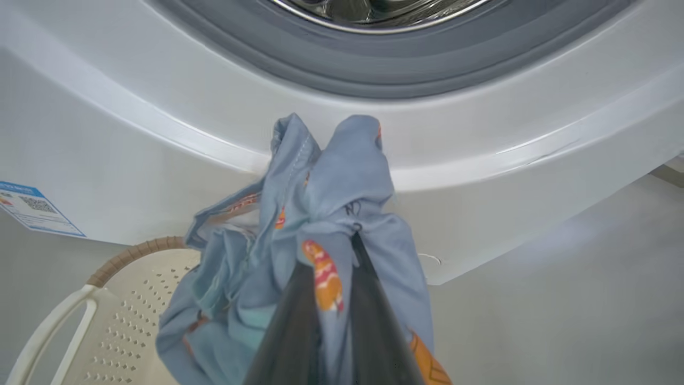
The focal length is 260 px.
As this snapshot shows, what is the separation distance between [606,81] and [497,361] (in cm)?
43.0

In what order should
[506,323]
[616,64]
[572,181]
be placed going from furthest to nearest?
[506,323]
[572,181]
[616,64]

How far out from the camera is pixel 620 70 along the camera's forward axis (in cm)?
15.2

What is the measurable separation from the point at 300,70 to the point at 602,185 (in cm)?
26.8

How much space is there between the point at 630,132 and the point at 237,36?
0.885 feet

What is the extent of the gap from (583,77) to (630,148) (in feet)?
0.249

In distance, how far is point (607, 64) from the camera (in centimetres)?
15.0

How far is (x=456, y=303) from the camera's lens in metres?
0.433

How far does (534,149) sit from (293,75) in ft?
0.606

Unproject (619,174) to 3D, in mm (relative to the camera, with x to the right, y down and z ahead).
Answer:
(229, -10, 203)

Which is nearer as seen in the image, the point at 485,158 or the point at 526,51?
the point at 526,51

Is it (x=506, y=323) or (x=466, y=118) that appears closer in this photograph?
(x=466, y=118)

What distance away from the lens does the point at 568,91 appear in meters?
0.165

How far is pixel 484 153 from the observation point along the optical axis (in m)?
0.203

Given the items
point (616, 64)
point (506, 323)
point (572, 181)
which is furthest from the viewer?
point (506, 323)

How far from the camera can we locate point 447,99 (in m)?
0.177

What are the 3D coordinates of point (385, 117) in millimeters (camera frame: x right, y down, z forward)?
(33, -49, 191)

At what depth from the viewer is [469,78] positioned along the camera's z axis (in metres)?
0.165

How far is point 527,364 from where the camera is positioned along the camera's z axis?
0.416 m

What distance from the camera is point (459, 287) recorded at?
45.1cm

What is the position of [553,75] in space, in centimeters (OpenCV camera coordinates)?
(13.4, -6.9, 15.9)

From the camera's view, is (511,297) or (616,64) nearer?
(616,64)

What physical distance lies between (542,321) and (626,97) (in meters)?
0.475
